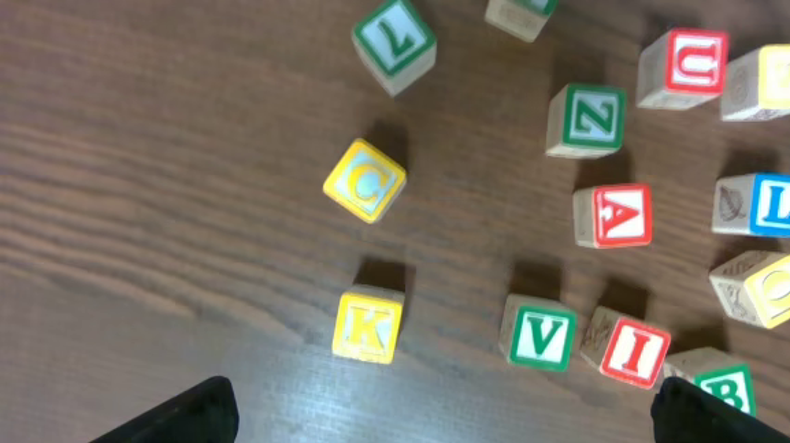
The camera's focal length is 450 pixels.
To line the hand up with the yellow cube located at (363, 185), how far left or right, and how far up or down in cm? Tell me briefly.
Slide 3.7 centimeters to the left and 0.5 centimeters up.

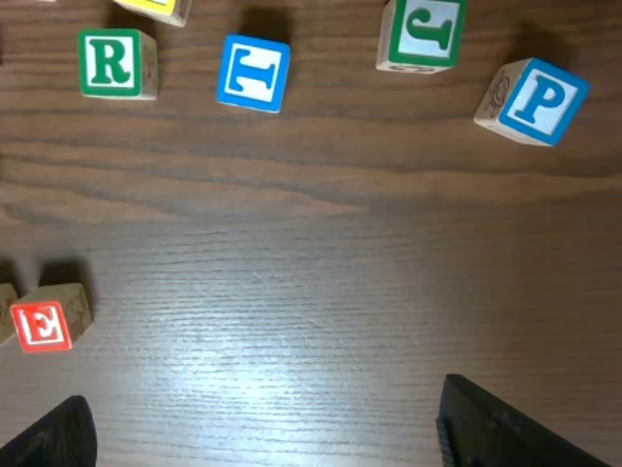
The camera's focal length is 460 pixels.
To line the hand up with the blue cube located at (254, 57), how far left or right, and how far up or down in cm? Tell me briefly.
Slide 0.0 centimeters to the right and 6.5 centimeters up.

